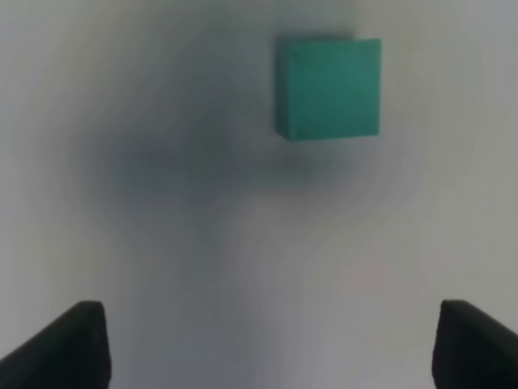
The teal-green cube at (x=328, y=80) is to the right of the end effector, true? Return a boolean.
True
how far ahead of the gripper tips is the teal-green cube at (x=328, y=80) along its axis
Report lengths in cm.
10.5 cm.
